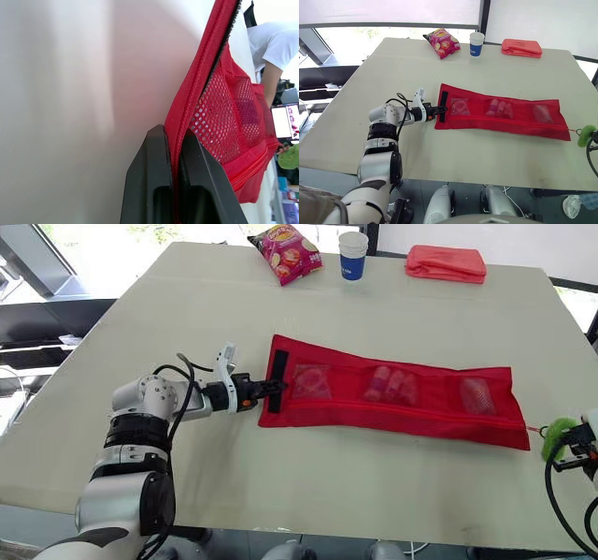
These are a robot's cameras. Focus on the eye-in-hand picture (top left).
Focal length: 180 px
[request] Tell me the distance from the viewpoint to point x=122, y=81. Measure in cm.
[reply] Roughly 9.2 cm from the viewpoint.
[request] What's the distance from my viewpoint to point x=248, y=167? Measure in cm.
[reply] I'd say 15.8 cm.
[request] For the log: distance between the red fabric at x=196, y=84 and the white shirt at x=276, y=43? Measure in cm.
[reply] I'd say 105.4 cm.
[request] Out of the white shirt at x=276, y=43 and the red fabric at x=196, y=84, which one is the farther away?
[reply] I think the white shirt.
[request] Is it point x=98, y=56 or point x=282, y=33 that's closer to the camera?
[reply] Closer: point x=98, y=56
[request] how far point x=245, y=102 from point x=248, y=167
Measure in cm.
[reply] Looks like 7.7 cm.
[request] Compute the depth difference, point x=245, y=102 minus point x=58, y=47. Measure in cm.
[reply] Depth difference is 13.2 cm.
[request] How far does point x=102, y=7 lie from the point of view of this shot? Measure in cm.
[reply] It's roughly 8.9 cm from the lens.
